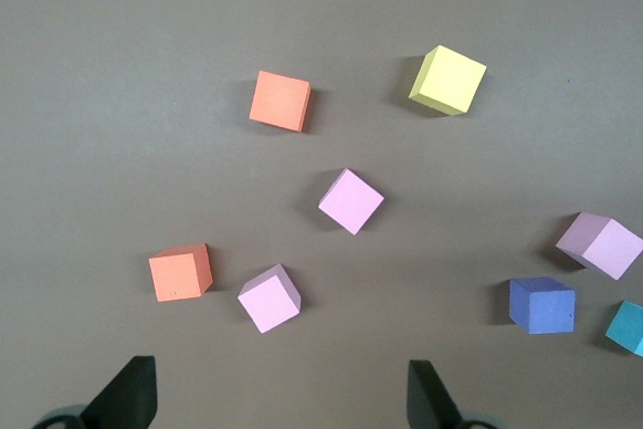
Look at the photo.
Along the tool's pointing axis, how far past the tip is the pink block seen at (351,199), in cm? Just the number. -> 37.9
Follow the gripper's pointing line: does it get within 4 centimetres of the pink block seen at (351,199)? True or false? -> false
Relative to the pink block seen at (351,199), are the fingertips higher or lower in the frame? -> lower
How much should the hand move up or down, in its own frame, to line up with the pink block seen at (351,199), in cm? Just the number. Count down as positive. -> -5.5
